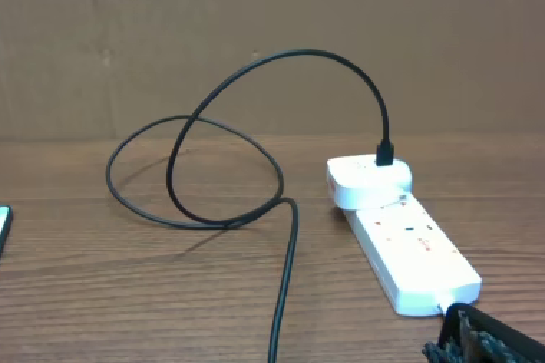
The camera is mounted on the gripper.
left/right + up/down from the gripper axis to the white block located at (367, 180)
130 mm to the right and 117 mm down
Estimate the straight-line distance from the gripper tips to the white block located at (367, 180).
337 mm
